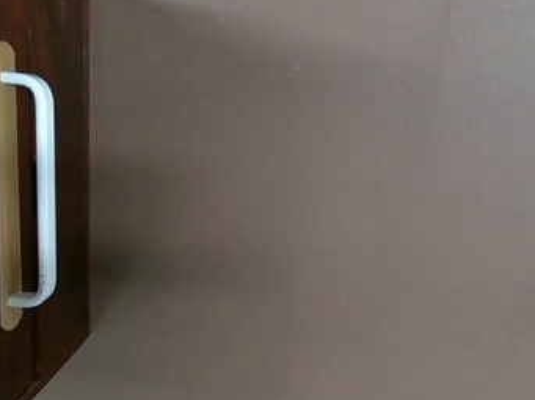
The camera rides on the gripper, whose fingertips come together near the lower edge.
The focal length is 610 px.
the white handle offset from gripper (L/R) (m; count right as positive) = -0.176
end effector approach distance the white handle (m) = 0.270
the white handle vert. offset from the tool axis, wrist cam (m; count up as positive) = +0.087
